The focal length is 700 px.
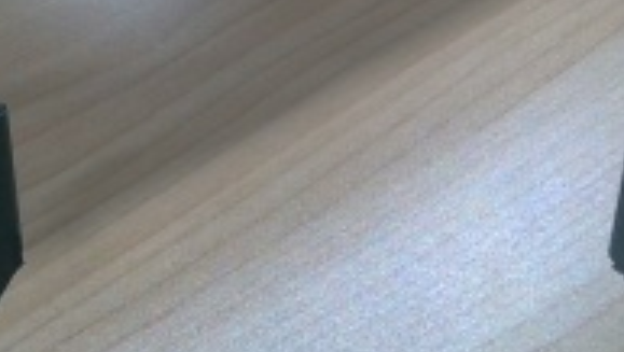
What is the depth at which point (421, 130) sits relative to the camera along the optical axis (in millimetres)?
159

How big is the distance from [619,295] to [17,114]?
0.454ft

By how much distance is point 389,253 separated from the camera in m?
0.143

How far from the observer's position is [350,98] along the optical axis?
16.6 cm

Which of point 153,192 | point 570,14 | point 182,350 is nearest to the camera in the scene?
point 182,350

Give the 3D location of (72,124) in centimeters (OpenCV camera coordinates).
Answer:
(-5.8, -1.2, 16.7)

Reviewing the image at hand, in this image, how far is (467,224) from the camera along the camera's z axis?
145 mm

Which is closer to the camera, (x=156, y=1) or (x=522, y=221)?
(x=522, y=221)

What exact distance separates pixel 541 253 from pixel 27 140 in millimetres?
117

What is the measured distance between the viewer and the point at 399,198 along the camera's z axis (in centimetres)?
15.0

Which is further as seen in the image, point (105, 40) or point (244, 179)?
point (105, 40)

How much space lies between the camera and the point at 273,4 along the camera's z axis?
186 millimetres

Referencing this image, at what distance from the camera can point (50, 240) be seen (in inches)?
5.85

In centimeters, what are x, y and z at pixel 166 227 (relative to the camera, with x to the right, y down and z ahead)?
(-3.1, 1.1, 14.9)

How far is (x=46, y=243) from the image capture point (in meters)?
0.148

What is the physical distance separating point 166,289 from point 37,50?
83 millimetres

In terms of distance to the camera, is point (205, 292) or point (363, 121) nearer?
point (205, 292)

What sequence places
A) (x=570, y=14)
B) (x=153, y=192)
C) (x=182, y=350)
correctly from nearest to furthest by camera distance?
(x=182, y=350) → (x=153, y=192) → (x=570, y=14)

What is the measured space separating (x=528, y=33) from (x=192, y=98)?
84mm

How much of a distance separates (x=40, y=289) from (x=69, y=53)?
0.068 m

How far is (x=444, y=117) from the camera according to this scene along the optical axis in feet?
0.527

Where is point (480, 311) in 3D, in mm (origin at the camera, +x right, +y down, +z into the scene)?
(30, 24, 135)

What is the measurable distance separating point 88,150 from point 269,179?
4.4 centimetres
